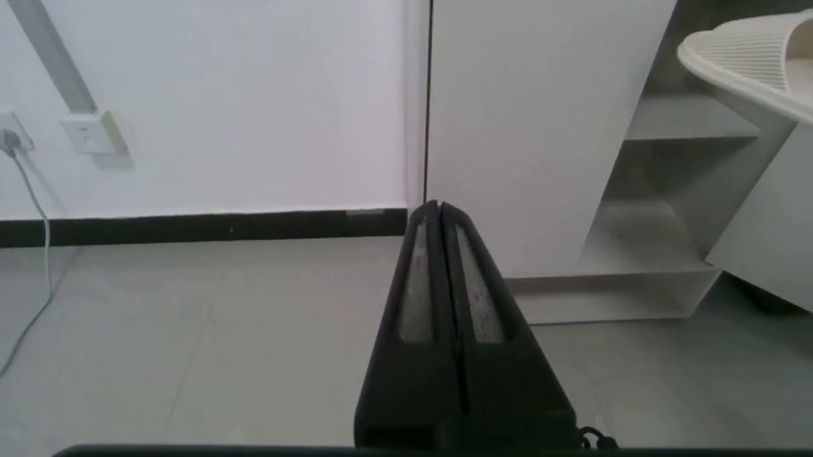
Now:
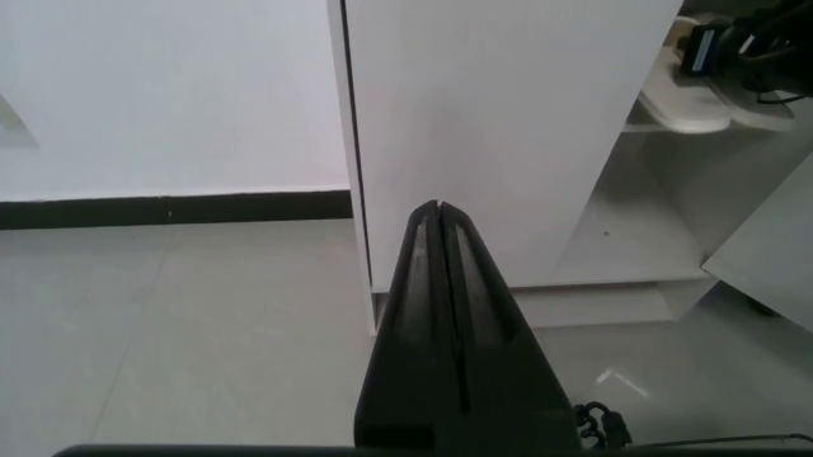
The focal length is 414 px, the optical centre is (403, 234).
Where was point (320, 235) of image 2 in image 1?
[366, 248]
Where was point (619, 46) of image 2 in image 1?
[626, 67]
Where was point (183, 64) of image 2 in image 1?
[267, 98]
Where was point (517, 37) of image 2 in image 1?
[554, 61]
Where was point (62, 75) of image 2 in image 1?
[168, 108]
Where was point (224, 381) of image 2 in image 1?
[290, 368]
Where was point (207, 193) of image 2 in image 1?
[269, 211]
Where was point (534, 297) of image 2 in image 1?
[559, 295]
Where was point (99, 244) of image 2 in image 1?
[170, 257]
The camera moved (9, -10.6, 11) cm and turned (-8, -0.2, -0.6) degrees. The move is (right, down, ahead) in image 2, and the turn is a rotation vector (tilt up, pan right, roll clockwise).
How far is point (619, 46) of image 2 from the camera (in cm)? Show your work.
Same point in image 1: (626, 67)
Lens distortion: small
With the camera's turn undone = (626, 67) rotated by (8, 0.2, 0.6) degrees = (646, -3)
Disparity in y = -3 − 46 = -49 px
Pixels from centre = -3 − 234 = -237 px
Depth = (focal length × move down − pixels from centre × move ahead) ÷ disparity = (414 × (-10.6) − (-237) × 11) ÷ (-49) = (-4388.4 − (-2607)) ÷ (-49) = -1781.4 ÷ (-49) = 36.4 cm
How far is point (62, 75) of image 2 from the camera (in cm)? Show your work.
Same point in image 1: (168, 108)
Lens distortion: small
With the camera's turn undone = (168, 108) rotated by (8, 0.2, 0.6) degrees = (159, 39)
Disparity in x = 159 − 62 = 97 px
Pixels from centre = 159 − 403 = -244 px
Depth = (focal length × move right − pixels from centre × move ahead) ÷ disparity = (414 × 9 − (-244) × 11) ÷ 97 = (3726 − (-2684)) ÷ 97 = 6410 ÷ 97 = 66.1 cm
